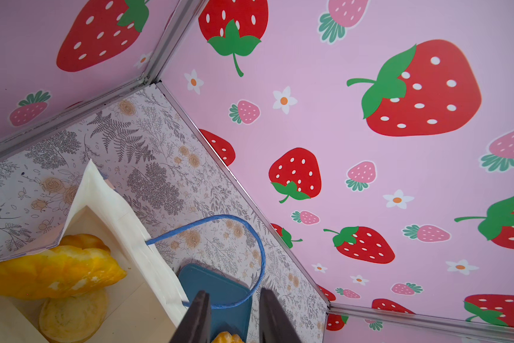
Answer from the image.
### You're looking through the wrist camera. How would you move to aim straight at the pale round bun at (74, 316)? Use a full sentence.
Along its own axes, the gripper should go toward the pale round bun at (74, 316) by 9.9 in to the left and 8.7 in down.

